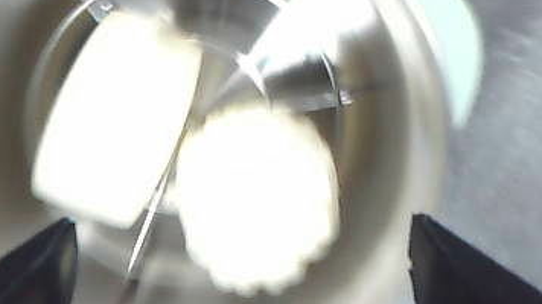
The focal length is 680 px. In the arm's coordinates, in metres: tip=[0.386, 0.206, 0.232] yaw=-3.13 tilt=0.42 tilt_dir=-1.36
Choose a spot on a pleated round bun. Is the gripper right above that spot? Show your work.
Pleated round bun: at (259, 196)
Going straight down, the gripper lands at: (266, 186)
Offset right in the image ≈ -0.002 m
Offset up in the image ≈ -0.004 m
Image right, in the arm's axes = (cos(yaw), sin(yaw)) = (cos(-3.13), sin(-3.13)) = (-1.000, -0.012)
Image up, in the arm's axes = (-sin(yaw), cos(yaw)) = (0.012, -1.000)
Move = offset right · image right + offset up · image up = -0.002 · (-1.000, -0.012) + (-0.004) · (0.012, -1.000) = (0.002, 0.004) m
Goal = tip + move = (0.386, 0.206) + (0.002, 0.004) = (0.388, 0.210) m
Length of the move = √(0.002² + 0.004²) = 0.004 m
Lined up (within 0.02 m)? 0.004 < 0.02, so yes
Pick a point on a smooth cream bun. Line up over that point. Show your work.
Smooth cream bun: at (117, 114)
Going straight down, the gripper lands at: (266, 186)
Offset right in the image ≈ -0.043 m
Offset up in the image ≈ 0.020 m
Image right, in the arm's axes = (cos(yaw), sin(yaw)) = (cos(-3.13), sin(-3.13)) = (-1.000, -0.012)
Image up, in the arm's axes = (-sin(yaw), cos(yaw)) = (0.012, -1.000)
Move = offset right · image right + offset up · image up = -0.043 · (-1.000, -0.012) + 0.020 · (0.012, -1.000) = (0.043, -0.019) m
Goal = tip + move = (0.386, 0.206) + (0.043, -0.019) = (0.429, 0.187) m
Length of the move = √(0.043² + (-0.019)²) = 0.047 m
Lined up before moving (within 0.02 m)? 0.047 ≥ 0.02, so no
